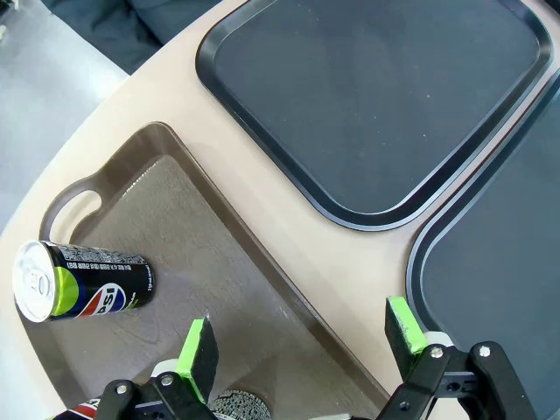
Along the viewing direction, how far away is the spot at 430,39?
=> Around 0.244 m
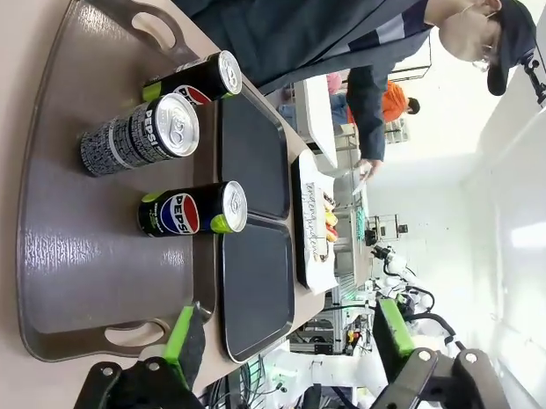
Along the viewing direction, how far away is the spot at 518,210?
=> Around 2.896 m
